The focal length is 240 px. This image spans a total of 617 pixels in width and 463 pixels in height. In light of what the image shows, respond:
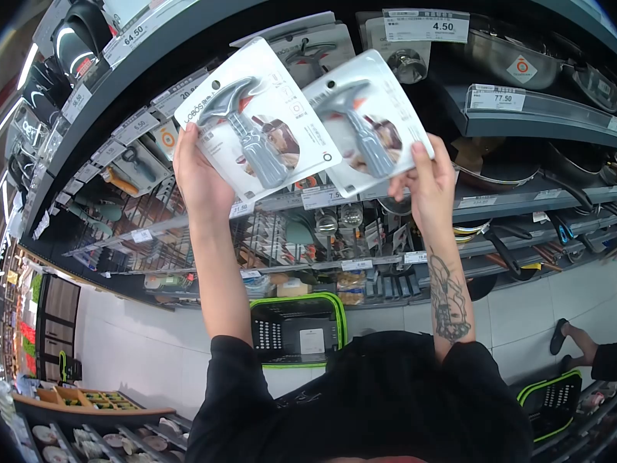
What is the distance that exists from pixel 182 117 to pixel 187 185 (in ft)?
0.29

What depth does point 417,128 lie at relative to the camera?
262mm

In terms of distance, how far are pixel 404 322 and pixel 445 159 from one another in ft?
4.38

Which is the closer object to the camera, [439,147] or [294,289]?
[439,147]

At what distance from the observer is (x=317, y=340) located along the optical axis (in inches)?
56.13

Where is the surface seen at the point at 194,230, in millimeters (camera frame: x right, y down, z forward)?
(-142, -2, 274)

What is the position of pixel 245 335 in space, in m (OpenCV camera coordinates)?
(-0.107, 0.175, 0.365)

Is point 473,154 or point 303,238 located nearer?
point 473,154

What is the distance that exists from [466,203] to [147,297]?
2367 mm

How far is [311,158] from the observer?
254 millimetres

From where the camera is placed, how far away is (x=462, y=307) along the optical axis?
0.998 ft

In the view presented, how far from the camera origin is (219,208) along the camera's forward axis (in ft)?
0.93

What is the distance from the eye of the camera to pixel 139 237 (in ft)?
1.96

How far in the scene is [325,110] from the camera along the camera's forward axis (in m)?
0.27

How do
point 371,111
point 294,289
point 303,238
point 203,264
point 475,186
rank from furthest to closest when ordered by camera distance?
point 294,289, point 303,238, point 475,186, point 203,264, point 371,111

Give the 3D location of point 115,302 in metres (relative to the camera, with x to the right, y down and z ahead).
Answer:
(-2.409, 0.866, 2.146)

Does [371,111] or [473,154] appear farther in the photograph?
[473,154]

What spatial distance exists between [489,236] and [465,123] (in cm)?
47.3

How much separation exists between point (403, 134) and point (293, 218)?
21.57 inches

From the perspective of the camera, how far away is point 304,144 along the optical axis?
24.2cm

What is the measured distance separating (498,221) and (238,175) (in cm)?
79.5

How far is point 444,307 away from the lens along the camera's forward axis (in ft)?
1.07

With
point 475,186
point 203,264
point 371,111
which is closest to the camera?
point 371,111
